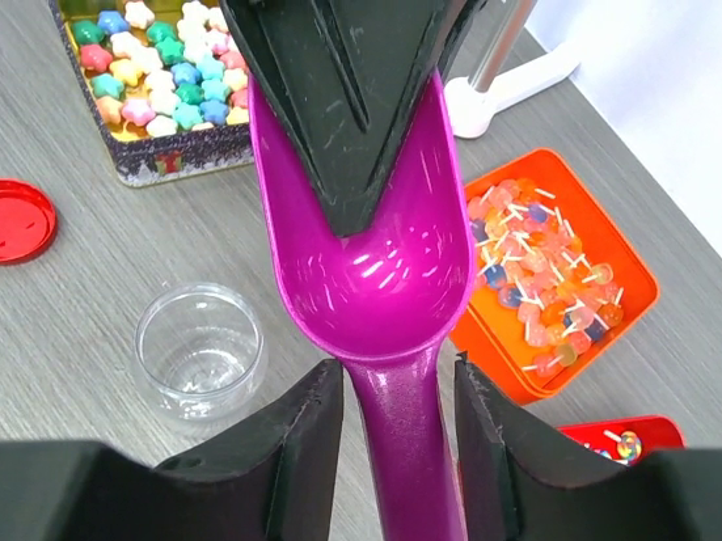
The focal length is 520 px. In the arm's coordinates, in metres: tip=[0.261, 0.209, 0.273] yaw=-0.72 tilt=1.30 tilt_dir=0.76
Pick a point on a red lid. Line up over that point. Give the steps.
Red lid: pixel (20, 212)
Going straight down, the gripper lands at: (398, 375)
Offset right in the picture: about -0.213 m
Offset up in the picture: about 0.171 m
Picture right, in the arm's axes = (cos(yaw), sin(yaw)) = (cos(-0.72), sin(-0.72)) = (0.752, -0.659)
Picture up, in the arm's axes = (-sin(yaw), cos(yaw)) = (0.659, 0.752)
Move = offset right * picture right + offset up * picture up = -0.213 * (0.752, -0.659) + 0.171 * (0.659, 0.752) = (-0.047, 0.269) m
Target = tip + move = (0.261, 0.209) + (-0.047, 0.269) = (0.214, 0.478) m
Distance to move = sqrt((-0.047)^2 + 0.269^2) = 0.273 m
Lined up to begin with (within 0.02 m)? 0.273 >= 0.02, so no
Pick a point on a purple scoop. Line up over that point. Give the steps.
Purple scoop: pixel (378, 295)
Going straight down, the gripper lands at: (398, 375)
Offset right in the picture: about -0.006 m
Offset up in the picture: about 0.027 m
Picture right, in the arm's axes = (cos(yaw), sin(yaw)) = (cos(-0.72), sin(-0.72)) = (0.752, -0.659)
Picture up, in the arm's axes = (-sin(yaw), cos(yaw)) = (0.659, 0.752)
Move = offset right * picture right + offset up * picture up = -0.006 * (0.752, -0.659) + 0.027 * (0.659, 0.752) = (0.013, 0.024) m
Target = tip + move = (0.261, 0.209) + (0.013, 0.024) = (0.274, 0.233) m
Distance to move = sqrt(0.013^2 + 0.024^2) = 0.027 m
Lined up to begin with (within 0.02 m)? 0.027 >= 0.02, so no
